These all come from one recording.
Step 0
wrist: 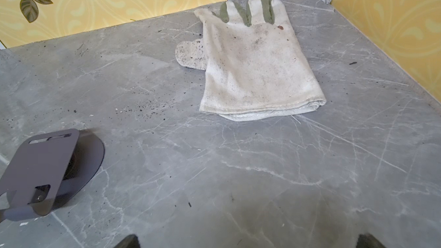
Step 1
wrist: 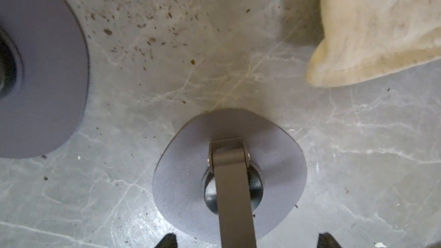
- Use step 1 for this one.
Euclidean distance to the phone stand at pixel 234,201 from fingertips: 1.9cm
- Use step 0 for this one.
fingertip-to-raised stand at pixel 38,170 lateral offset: Left 19.0cm
